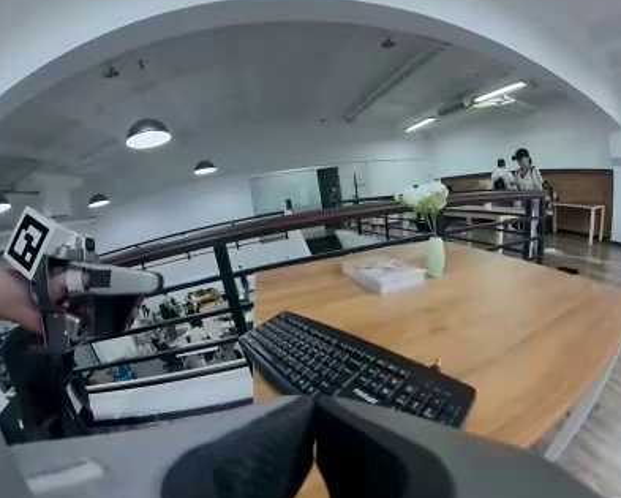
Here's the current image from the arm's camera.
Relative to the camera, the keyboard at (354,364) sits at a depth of 0.33 metres.
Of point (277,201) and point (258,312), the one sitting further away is point (277,201).
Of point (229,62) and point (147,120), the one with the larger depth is point (229,62).
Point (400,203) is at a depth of 1.31 metres.
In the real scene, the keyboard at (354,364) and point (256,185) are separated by 6.08 metres, point to point.
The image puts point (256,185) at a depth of 5.96 metres.
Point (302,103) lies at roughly 4.97 metres from the camera.
